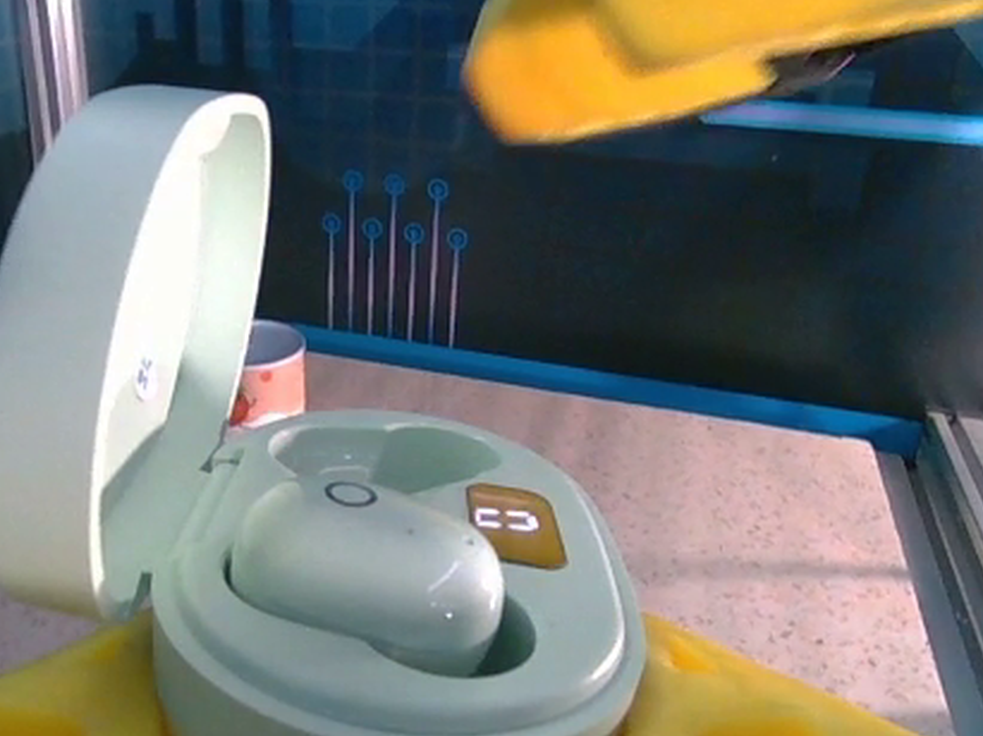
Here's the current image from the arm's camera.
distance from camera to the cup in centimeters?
The cup sits about 60.5 centimeters away.
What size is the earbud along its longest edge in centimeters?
Roughly 2.1 centimeters.
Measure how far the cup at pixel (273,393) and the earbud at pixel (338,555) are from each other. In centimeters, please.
About 54.1 centimeters, straight-line.
